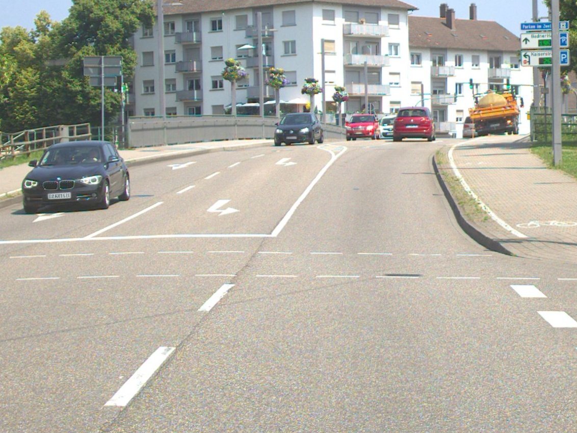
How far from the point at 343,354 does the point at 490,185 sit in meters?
28.3

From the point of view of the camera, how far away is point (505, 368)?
12.4m

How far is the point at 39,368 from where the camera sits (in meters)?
12.5

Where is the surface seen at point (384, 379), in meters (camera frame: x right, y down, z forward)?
(0.65, 1.10, 11.90)

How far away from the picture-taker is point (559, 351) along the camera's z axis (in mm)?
13555

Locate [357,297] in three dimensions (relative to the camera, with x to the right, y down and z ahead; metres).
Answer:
(0.71, 0.83, 18.13)

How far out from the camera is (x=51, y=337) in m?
14.6

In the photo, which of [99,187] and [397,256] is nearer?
[397,256]

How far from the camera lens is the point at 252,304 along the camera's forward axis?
57.2 feet

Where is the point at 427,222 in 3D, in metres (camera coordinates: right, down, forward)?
(2.56, 0.12, 32.22)

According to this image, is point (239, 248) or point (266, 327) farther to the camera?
point (239, 248)

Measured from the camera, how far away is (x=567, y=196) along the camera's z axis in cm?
3601

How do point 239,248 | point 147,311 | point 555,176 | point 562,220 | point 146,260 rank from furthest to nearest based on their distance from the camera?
point 555,176 > point 562,220 > point 239,248 > point 146,260 > point 147,311

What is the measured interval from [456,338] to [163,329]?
257cm

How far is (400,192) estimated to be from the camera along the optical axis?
41028mm

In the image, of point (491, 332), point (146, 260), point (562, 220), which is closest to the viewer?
point (491, 332)

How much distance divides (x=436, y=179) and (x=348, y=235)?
1785 cm

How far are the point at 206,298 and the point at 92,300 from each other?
1.16 metres

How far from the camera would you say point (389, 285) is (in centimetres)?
1957

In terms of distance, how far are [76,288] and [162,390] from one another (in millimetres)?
8349

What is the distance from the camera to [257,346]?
13.9 m

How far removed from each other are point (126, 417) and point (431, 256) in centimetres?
1467
